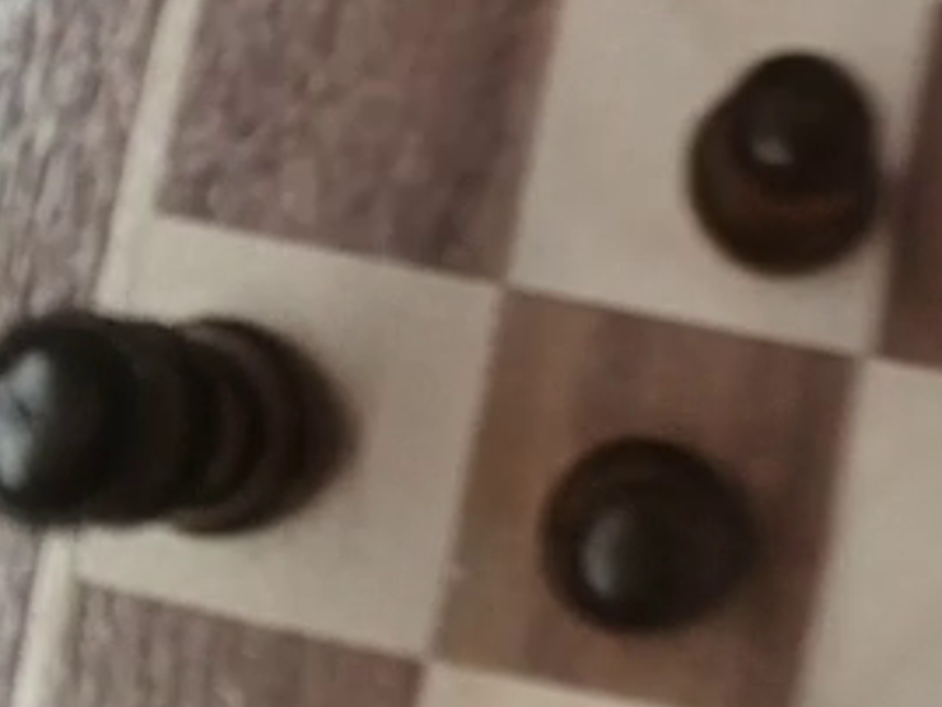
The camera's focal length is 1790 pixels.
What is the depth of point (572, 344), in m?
0.143
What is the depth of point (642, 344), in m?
0.143
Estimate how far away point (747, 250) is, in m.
0.141
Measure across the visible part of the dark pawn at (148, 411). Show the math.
True size ≈ 1.2 cm
Opposite edges: (146, 518), (151, 322)
Size in the image = √((151 − 146)² + (518 − 322)²) = 196 px
